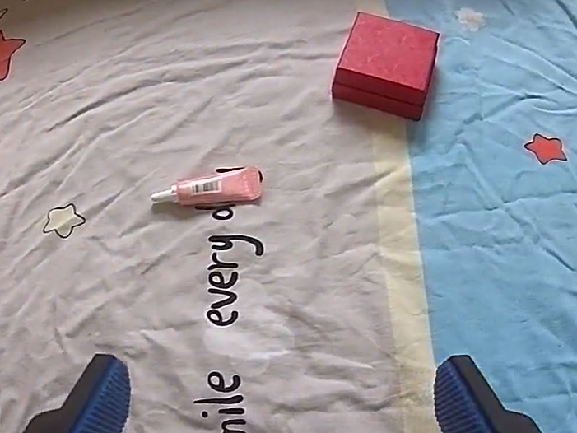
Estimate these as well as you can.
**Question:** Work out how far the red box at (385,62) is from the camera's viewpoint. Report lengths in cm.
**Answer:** 34.9

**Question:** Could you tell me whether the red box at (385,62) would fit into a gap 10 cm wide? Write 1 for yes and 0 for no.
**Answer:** 1

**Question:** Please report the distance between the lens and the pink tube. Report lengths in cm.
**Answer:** 34.5

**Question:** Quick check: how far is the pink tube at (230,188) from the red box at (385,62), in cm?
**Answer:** 14.6

